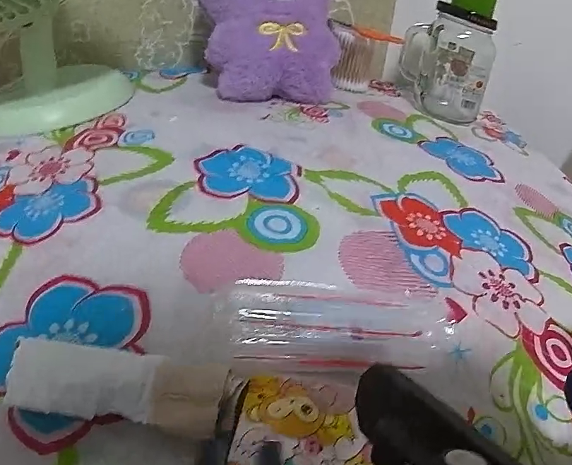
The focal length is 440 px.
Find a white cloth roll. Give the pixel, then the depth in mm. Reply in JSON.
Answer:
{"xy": [87, 379], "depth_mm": 140}

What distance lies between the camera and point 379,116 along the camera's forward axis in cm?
45.1

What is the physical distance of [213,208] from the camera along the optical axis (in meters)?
0.266

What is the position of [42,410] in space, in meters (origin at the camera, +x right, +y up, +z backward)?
(-0.088, -0.061, -0.130)

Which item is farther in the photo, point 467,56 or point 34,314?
point 467,56

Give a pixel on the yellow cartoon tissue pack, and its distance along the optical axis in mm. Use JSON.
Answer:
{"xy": [299, 446], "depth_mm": 125}

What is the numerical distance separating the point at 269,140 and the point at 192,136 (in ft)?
0.206

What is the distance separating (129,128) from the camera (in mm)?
357

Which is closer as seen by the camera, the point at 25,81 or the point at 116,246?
the point at 116,246

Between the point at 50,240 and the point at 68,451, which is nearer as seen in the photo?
the point at 68,451

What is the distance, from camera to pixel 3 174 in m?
0.287

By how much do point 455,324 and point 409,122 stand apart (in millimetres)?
298

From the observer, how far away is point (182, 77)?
49.0 centimetres

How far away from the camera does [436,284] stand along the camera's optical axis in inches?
9.43

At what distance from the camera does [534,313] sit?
23.5 cm

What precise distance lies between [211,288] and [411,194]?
18.0 cm

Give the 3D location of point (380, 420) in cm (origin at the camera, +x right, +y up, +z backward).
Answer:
(2.2, -4.0, -8.8)

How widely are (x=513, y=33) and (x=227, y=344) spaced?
0.678 meters

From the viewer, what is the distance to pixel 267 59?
40.9 cm
